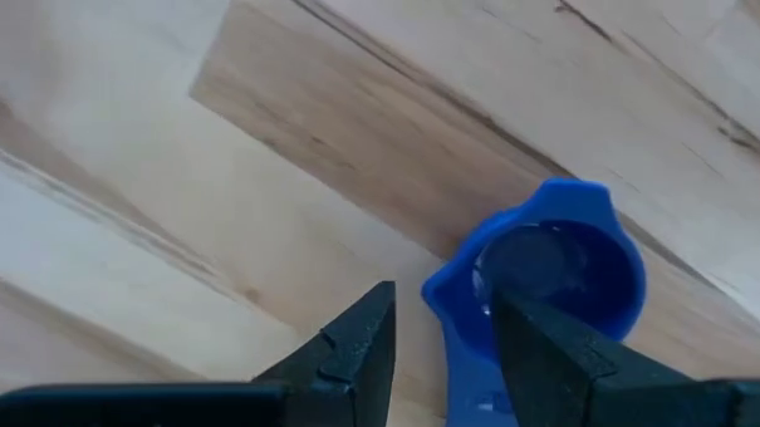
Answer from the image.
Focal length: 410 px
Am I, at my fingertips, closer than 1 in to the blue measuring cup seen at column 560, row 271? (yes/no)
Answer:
No
